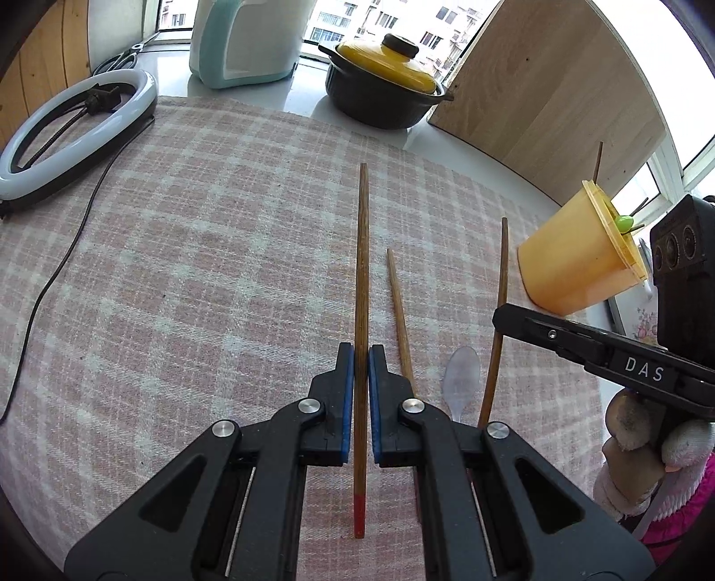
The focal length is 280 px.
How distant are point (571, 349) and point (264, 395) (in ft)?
0.571

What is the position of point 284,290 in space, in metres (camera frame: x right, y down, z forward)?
(-0.051, 0.006, 0.185)

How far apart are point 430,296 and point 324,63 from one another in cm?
46.4

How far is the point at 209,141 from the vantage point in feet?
0.710

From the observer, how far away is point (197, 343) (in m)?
0.147

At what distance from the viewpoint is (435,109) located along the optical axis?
0.384 metres

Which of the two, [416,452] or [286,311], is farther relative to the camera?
[286,311]

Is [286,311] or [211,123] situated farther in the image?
[211,123]

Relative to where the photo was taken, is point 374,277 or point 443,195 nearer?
point 374,277

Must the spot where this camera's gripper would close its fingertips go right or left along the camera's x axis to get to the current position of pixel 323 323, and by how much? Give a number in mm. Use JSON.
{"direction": "left", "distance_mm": 24}

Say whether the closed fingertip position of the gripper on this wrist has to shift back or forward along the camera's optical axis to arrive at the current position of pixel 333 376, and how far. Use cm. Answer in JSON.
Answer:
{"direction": "back", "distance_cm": 3.5}

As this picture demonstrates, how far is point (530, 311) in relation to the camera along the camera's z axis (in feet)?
0.458

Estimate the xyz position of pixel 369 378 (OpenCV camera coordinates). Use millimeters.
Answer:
(4, 35, 97)

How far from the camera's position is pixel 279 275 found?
0.189 metres

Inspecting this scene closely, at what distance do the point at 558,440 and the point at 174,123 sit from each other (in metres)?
0.558

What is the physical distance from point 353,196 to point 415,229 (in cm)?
6.7

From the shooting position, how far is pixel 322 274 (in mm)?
202

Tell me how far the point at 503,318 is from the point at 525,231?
29.0cm

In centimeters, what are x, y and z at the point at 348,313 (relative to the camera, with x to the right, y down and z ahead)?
(-0.7, 2.2, 19.6)

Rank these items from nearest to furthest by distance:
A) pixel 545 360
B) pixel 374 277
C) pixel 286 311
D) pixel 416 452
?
1. pixel 416 452
2. pixel 286 311
3. pixel 374 277
4. pixel 545 360

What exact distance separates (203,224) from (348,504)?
22.1 centimetres

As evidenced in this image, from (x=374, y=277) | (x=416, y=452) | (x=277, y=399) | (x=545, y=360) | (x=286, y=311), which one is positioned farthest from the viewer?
(x=545, y=360)

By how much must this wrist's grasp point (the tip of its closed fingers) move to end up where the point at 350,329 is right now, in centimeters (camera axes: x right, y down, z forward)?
(-0.5, -0.2, 6.1)

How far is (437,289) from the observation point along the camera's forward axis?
23.7cm

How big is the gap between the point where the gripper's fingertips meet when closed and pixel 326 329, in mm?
58

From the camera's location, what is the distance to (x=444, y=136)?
404 millimetres

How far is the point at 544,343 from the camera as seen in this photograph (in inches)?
4.89
